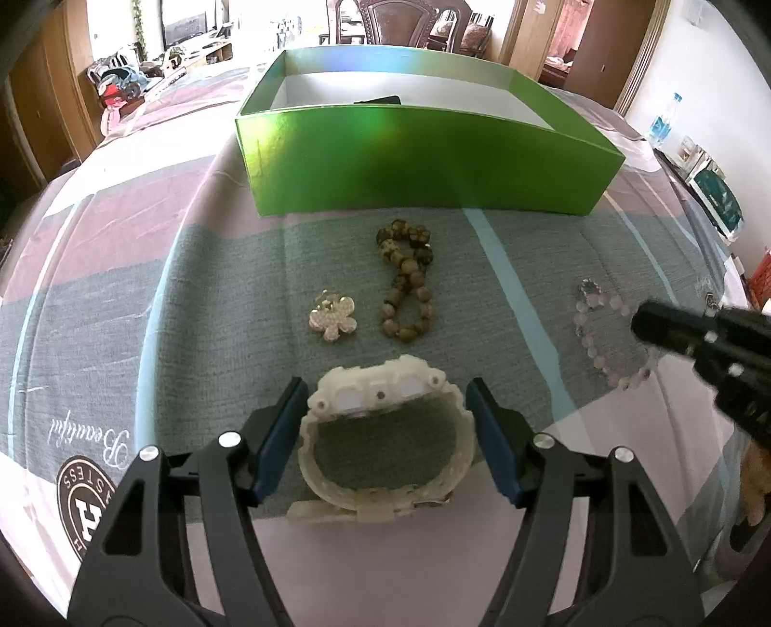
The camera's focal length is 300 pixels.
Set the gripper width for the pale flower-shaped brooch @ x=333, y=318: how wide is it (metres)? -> About 0.021 metres across.
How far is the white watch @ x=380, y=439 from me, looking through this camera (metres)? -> It's 0.118 metres away.
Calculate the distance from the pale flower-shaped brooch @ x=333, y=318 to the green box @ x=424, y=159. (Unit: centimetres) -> 10.5 centimetres
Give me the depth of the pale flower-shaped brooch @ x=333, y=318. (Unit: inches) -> 5.2 inches or so.
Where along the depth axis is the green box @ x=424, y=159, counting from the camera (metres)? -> I'd say 0.157 metres.
